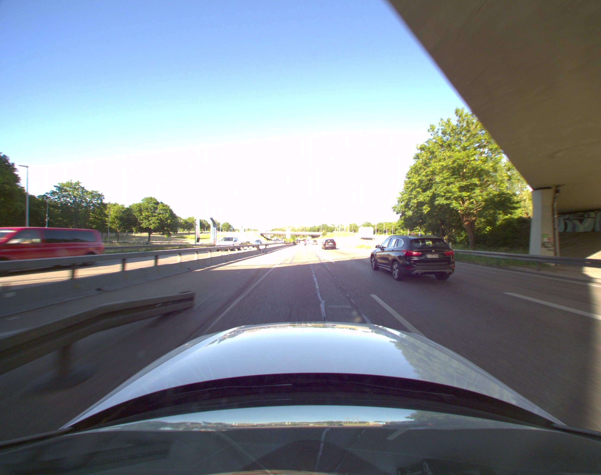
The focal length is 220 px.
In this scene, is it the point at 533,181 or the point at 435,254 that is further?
the point at 533,181

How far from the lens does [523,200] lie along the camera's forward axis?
18.6 m

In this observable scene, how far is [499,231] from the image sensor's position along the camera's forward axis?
2693 centimetres

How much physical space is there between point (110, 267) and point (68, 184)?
59.5m

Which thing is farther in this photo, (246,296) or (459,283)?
(459,283)

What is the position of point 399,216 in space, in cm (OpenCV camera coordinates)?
(2079, -424, 4933)

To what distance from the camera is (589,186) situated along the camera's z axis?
13.7 m

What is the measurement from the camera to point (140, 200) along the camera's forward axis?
217ft

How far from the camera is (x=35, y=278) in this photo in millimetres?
7776

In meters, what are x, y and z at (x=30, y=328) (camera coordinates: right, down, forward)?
(-2.65, 0.88, 2.17)

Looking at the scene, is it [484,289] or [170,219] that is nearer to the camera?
[484,289]

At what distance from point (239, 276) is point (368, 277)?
5.08 m

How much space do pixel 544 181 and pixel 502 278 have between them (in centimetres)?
927

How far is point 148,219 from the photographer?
7166 cm

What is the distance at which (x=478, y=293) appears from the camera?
236 inches

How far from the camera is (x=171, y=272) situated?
8.59 m

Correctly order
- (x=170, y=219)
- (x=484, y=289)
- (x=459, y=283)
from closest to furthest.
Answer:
(x=484, y=289) → (x=459, y=283) → (x=170, y=219)

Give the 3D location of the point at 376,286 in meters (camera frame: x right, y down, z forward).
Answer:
(2.26, 1.56, 7.06)

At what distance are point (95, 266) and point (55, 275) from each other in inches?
121

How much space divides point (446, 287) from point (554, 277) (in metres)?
6.03

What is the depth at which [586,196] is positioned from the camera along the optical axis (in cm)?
1675

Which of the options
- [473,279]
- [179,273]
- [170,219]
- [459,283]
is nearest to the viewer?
[459,283]

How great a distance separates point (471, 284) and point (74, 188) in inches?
2884
